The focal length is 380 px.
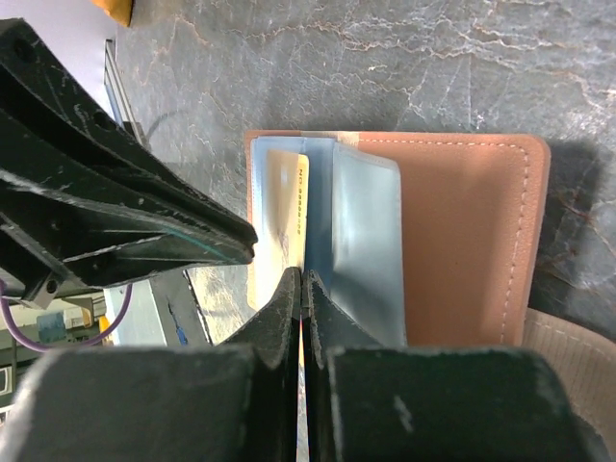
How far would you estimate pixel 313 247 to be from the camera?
0.152 meters

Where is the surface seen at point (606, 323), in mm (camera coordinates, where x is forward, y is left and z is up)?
(85, -68, -21)

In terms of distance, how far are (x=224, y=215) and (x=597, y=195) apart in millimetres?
130

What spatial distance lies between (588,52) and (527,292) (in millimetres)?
57

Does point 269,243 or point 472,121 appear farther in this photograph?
point 269,243

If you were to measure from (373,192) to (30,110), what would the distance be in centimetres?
12.3

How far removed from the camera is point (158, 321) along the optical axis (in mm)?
445

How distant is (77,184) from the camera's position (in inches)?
5.29

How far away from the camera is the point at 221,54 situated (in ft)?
0.802

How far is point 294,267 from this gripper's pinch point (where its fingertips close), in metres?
0.005

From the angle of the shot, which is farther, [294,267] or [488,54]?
[294,267]

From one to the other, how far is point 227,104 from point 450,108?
6.57 inches

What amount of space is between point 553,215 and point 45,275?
0.637ft

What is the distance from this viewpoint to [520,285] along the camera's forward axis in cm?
9.4

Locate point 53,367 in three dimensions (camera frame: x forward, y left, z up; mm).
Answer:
(33, 22, -12)

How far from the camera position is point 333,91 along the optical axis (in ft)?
0.512

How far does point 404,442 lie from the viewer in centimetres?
2.9

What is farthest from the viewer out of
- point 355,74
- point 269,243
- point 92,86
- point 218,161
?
point 92,86

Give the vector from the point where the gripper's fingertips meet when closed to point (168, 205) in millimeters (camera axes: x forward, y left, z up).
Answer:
(5, 54, 29)

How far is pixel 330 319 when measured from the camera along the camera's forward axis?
0.093m

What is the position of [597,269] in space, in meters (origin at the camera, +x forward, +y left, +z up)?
(0.086, -0.067, -0.009)

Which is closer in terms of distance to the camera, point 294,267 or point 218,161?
point 294,267

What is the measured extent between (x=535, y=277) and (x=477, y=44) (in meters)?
0.065

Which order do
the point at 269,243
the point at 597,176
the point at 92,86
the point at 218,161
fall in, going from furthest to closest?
1. the point at 92,86
2. the point at 218,161
3. the point at 269,243
4. the point at 597,176

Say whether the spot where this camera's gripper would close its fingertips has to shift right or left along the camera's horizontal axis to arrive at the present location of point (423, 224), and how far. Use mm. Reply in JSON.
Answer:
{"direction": "right", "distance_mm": 38}

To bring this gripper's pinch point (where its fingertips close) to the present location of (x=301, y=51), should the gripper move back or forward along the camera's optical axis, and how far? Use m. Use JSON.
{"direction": "forward", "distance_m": 0.023}

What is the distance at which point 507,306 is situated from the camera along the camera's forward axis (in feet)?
0.321
